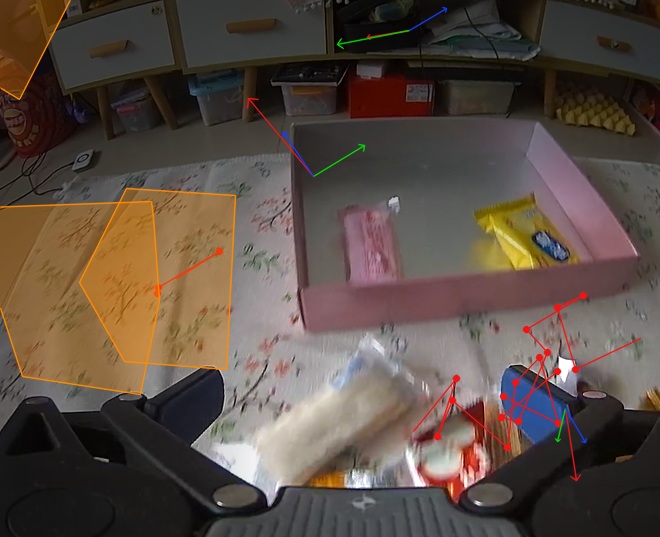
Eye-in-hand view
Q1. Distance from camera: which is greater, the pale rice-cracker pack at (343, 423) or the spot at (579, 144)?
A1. The spot at (579, 144).

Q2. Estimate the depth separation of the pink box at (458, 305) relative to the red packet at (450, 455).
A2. 3.4 in.

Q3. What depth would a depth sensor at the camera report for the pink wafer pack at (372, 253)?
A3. 11.3 in.

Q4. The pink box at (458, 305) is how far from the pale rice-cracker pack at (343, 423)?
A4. 4.4 in.

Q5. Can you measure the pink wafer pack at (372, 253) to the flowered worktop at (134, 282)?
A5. 7.5 in.

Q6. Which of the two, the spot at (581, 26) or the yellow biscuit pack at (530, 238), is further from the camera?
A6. The spot at (581, 26).

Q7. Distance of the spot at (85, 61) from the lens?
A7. 36.9 in.

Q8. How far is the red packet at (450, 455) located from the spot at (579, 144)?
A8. 45.0 in.

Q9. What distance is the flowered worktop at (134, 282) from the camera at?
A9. 12.7 in.

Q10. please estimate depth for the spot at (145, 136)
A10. 45.0 in.

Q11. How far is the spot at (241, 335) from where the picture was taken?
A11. 11.2 in.

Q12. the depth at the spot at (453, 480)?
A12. 7.2 in.

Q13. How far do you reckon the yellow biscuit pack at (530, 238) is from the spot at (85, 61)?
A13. 46.2 in.

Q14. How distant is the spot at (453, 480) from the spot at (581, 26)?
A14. 45.9 in.

